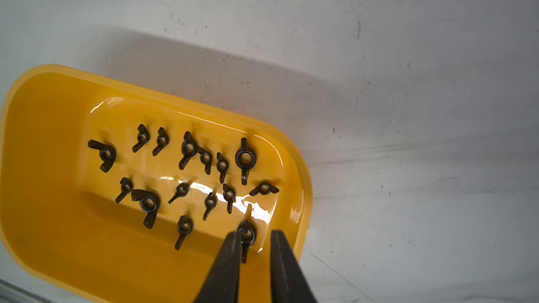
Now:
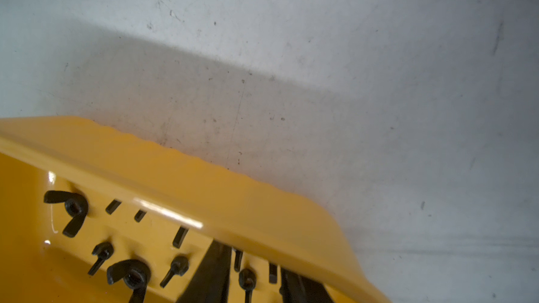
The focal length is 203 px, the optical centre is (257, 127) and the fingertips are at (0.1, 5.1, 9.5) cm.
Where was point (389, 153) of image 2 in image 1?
[311, 99]
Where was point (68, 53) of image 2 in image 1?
[109, 48]
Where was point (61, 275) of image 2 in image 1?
[92, 213]
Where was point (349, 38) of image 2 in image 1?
[283, 33]
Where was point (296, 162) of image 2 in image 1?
[258, 109]
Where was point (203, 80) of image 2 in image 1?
[199, 61]
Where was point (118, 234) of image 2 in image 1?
[137, 173]
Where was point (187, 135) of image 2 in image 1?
[188, 97]
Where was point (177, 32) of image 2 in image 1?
[183, 33]
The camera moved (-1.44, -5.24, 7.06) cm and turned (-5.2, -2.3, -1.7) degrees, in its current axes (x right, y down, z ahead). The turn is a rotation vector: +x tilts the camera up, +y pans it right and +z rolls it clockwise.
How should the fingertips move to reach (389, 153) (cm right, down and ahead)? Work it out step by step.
In image 1: (311, 99)
Lens distortion: small, but non-square pixels can throw off triangulation
Estimated depth ~ 11.2 cm
Right of the camera = (x - centre x) * depth / focal length = (389 - 257) * 11.2 / 203 = 7.3 cm
Down from the camera = (y - centre y) * depth / focal length = (153 - 127) * 11.2 / 203 = 1.4 cm
Offset = (right, down, depth) - fingertips = (7.3, 1.4, 11.2) - (0.1, 5.1, 9.5) = (7.2, -3.7, 1.7) cm
Would the fingertips close on that exact spot? no
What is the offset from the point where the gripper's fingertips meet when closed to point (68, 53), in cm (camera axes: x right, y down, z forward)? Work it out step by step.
In image 1: (109, 48)
Lens distortion: small
With the camera's turn undone = (109, 48) rotated by (5.2, 2.3, 1.7) degrees = (118, 24)
Shift in x = 118 - 68 = 50 px
Pixels from centre = 118 - 257 = -139 px
Depth = (focal length * move right - pixels from centre * move ahead) / shift = (203 * (-1.44) - (-139) * 7.06) / 50 = (-292.32 - (-981.34)) / 50 = 689.02 / 50 = 13.8 cm
Right of the camera ~ -12.9 cm
Down from the camera ~ -4.7 cm
Offset = (right, down, depth) - fingertips = (-12.9, -4.7, 13.8) - (0.1, 5.1, 9.5) = (-13.0, -9.8, 4.3) cm
Would the fingertips close on that exact spot? no
